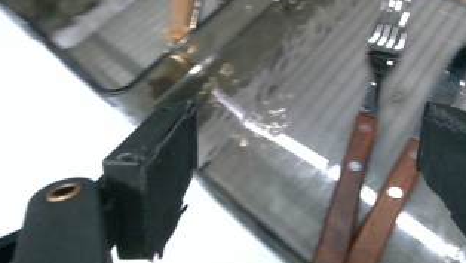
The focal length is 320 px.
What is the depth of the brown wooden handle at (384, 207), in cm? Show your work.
True size ≈ 1.3 cm
Edges: (376, 203), (398, 214)
Apparent size = √((398 - 376)² + (214 - 203)²) = 25 px
Depth = focal length · true size / apparent size = 320 · 1.3 / 25 = 16.6 cm
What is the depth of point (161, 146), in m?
0.070
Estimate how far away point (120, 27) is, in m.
0.286
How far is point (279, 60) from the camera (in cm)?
21.8
